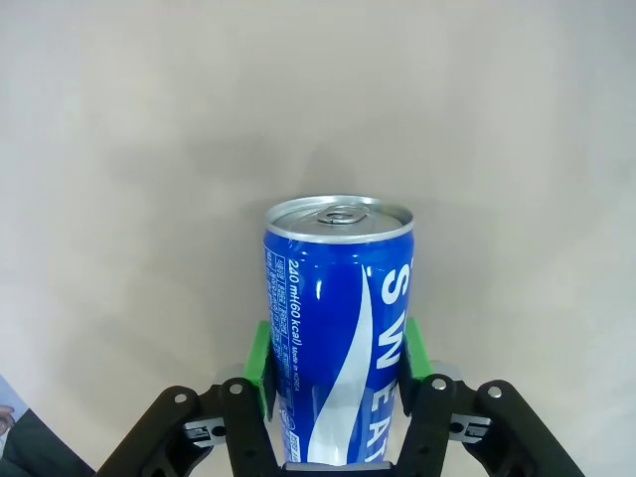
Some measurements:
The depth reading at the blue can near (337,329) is 108mm.
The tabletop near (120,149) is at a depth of 145mm.
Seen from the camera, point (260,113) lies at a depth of 135mm.
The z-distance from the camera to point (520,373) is 167mm.
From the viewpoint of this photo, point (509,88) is 120mm away.
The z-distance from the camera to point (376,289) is 106mm.
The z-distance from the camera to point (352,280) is 103mm.
